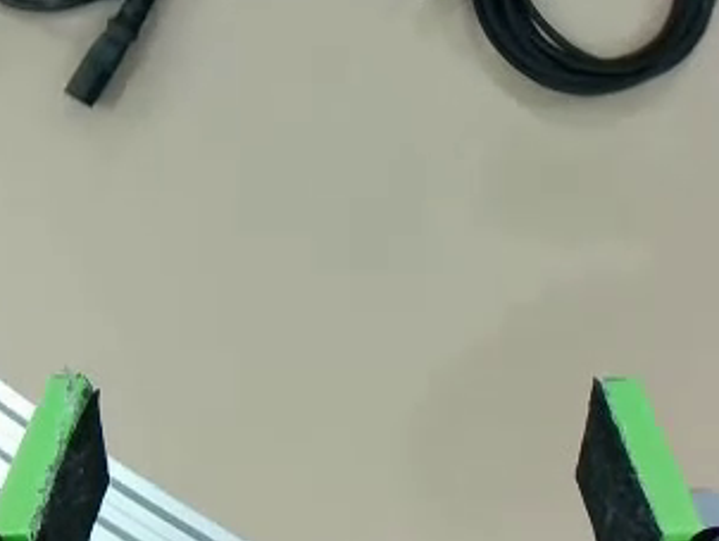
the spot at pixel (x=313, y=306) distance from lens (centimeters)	41
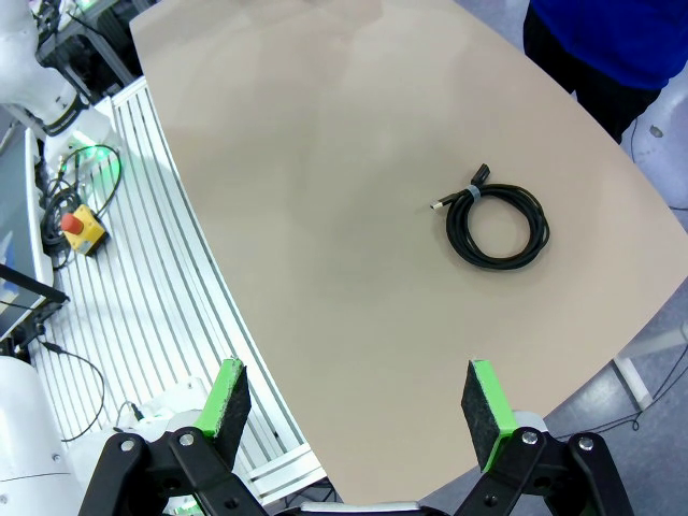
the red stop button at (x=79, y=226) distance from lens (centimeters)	66
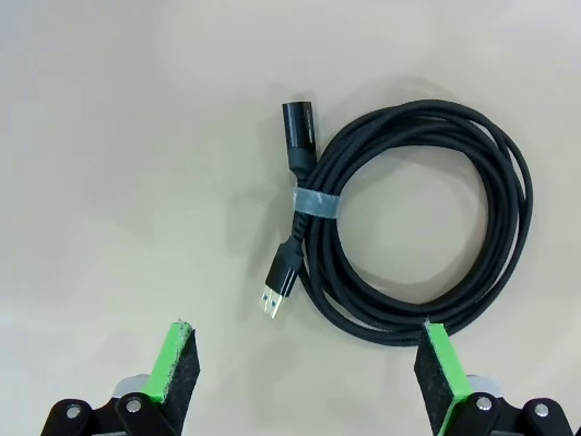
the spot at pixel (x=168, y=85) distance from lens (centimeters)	18
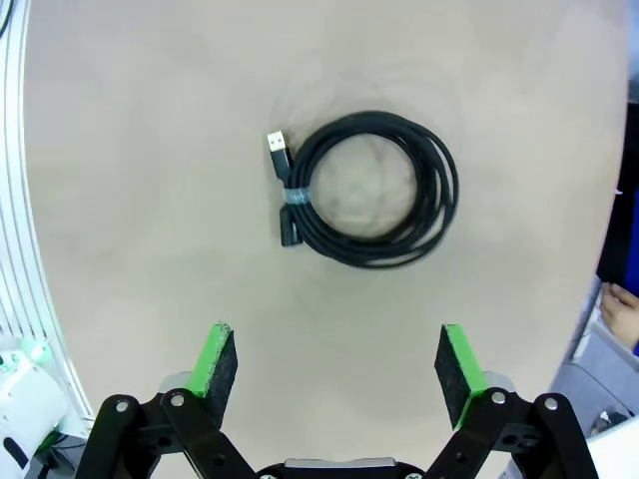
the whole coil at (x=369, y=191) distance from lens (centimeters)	28
